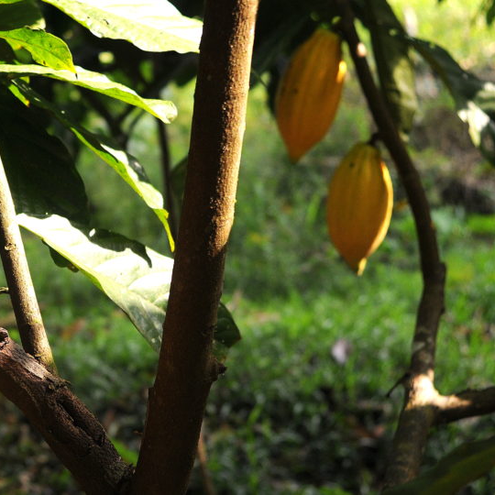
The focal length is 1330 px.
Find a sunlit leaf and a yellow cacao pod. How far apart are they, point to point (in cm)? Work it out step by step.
Sunlit leaf: at (121, 273), depth ≈ 121.5 cm
Yellow cacao pod: at (309, 92), depth ≈ 161.9 cm
Gap across the image ≈ 32.2 cm
Depth gap = 161.9 - 121.5 = 40.4 cm
Distance = √(gap across the image² + depth gap²) = √(32.2² + 40.4²) = 51.7 cm
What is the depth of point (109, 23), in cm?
116.0
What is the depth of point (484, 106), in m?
1.729
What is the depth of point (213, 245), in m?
1.039
